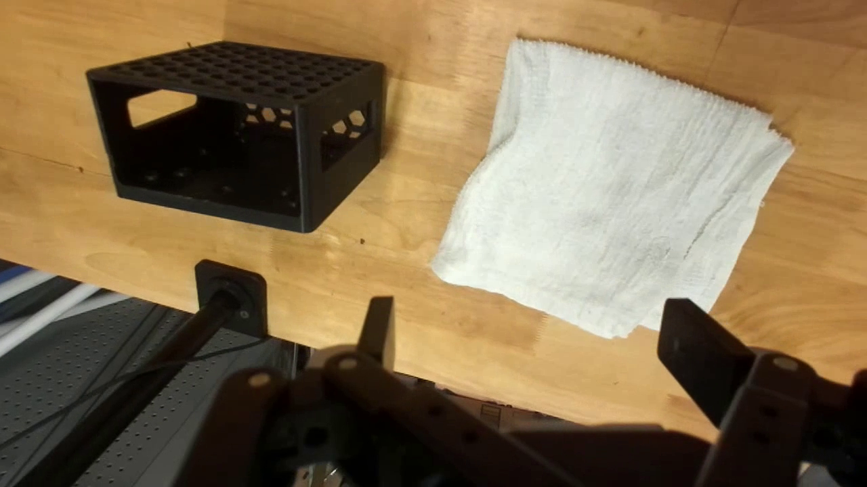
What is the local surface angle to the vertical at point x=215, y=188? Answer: Approx. 5°.
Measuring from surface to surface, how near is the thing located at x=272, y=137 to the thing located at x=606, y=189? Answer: Approx. 0.068 metres.
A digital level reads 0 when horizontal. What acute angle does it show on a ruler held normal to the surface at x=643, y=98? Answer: Approx. 86°.
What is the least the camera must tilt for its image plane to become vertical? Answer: Approx. 58°.
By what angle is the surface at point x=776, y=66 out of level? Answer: Approx. 0°.
